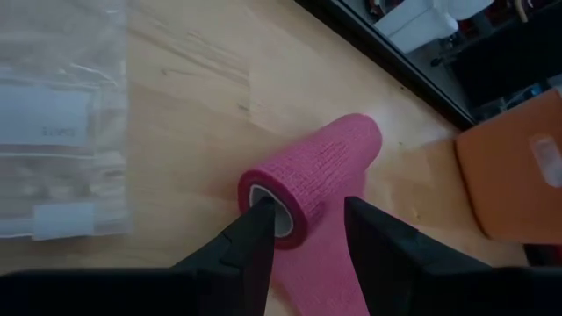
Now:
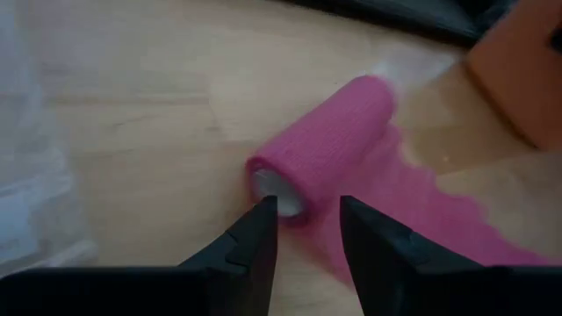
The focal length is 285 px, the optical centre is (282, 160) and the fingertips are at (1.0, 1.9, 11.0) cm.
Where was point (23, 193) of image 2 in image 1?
[88, 94]
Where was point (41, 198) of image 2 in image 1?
[101, 106]
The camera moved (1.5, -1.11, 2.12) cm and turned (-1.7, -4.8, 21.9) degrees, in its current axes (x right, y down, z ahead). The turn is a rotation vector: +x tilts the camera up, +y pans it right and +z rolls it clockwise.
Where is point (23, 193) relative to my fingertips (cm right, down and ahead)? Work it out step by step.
Match in image 1: (88, 94)
Lens distortion: small
Without the rotation = (88, 94) rotated by (1.7, 4.8, -21.9) degrees = (109, 158)
Shift in x = 109 - 23 = 86 px
Pixels from centre = 109 - 282 = -173 px
Depth = (focal length * move right - pixels from centre * move ahead) / shift = (285 * 1.5 - (-173) * 2.12) / 86 = (427.5 - (-366.76)) / 86 = 794.26 / 86 = 9.2 cm
Right of the camera = (x - centre x) * depth / focal length = (23 - 282) * 9.2 / 285 = -8.4 cm
Down from the camera = (y - centre y) * depth / focal length = (193 - 160) * 9.2 / 285 = 1.1 cm
Offset = (right, down, depth) - fingertips = (-8.4, 1.1, 9.2) - (1.0, 1.9, 11.0) = (-9.4, -0.8, -1.8) cm
Between the fingers? no
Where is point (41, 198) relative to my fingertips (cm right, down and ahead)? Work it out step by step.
Match in image 1: (101, 106)
Lens distortion: small
Without the rotation = (101, 106) rotated by (1.7, 4.8, -21.9) degrees = (124, 164)
Shift in x = 124 - 41 = 83 px
Pixels from centre = 124 - 282 = -158 px
Depth = (focal length * move right - pixels from centre * move ahead) / shift = (285 * 1.5 - (-158) * 2.12) / 83 = (427.5 - (-334.96)) / 83 = 762.46 / 83 = 9.2 cm
Right of the camera = (x - centre x) * depth / focal length = (41 - 282) * 9.2 / 285 = -7.8 cm
Down from the camera = (y - centre y) * depth / focal length = (198 - 160) * 9.2 / 285 = 1.2 cm
Offset = (right, down, depth) - fingertips = (-7.8, 1.2, 9.2) - (1.0, 1.9, 11.0) = (-8.8, -0.7, -1.8) cm
Between the fingers? no
